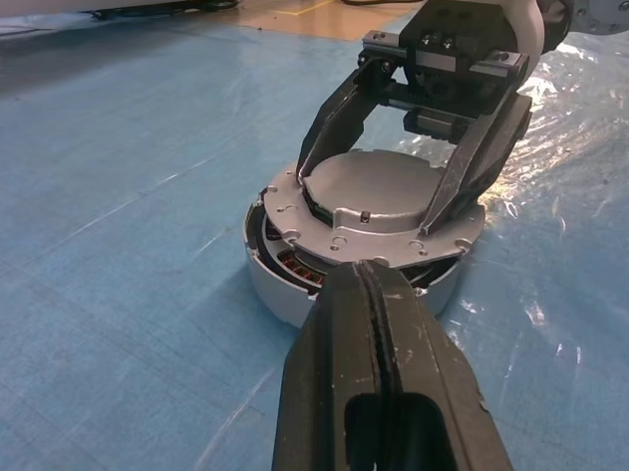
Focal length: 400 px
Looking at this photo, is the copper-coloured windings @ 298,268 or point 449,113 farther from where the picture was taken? Point 449,113.
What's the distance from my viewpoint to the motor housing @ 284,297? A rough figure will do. 146 mm.
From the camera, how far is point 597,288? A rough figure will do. 174 mm.
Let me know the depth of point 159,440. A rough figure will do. 129 mm.
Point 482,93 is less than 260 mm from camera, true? Yes.
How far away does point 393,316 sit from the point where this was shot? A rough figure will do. 70 mm.
